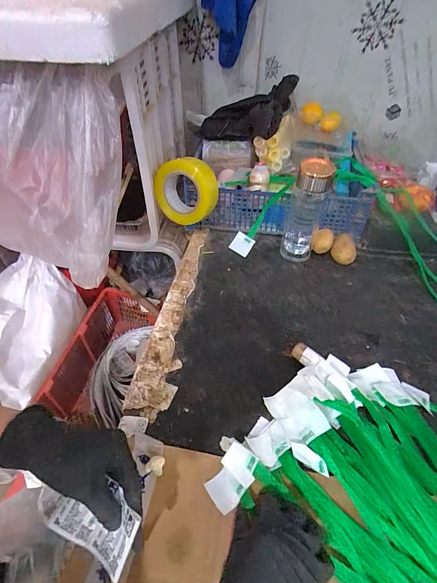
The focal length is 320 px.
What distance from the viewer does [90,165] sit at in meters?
0.491

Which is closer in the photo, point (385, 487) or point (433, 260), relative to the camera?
point (385, 487)

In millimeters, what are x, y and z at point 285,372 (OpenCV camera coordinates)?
(103, 124, 491)

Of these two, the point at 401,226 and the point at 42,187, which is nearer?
the point at 42,187

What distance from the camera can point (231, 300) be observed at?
1.918 ft

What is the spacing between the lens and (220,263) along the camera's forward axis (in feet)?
2.168

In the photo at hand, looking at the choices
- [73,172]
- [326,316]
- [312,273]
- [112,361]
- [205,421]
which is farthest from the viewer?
[112,361]

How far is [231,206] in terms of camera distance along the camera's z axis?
67.9cm

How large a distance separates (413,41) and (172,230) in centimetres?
64.5

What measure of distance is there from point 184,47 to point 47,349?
765mm

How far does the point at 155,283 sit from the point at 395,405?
0.756 metres

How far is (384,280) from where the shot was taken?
621mm

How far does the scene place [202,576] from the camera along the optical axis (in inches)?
12.98

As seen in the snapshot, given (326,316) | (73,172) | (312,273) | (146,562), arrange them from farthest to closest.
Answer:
(312,273) > (326,316) > (73,172) > (146,562)

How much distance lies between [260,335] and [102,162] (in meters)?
0.369

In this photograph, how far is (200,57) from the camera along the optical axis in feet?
2.360

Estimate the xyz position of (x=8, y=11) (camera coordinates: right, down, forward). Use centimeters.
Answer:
(-24.3, -32.3, 37.0)

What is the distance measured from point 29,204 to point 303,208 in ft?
1.604

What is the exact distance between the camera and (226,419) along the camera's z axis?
0.445 m

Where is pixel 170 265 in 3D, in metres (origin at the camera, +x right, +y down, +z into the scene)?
(-0.147, -0.079, 0.988)

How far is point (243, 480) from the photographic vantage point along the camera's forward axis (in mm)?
358

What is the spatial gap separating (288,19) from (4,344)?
947 millimetres

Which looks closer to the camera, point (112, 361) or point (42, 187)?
point (42, 187)
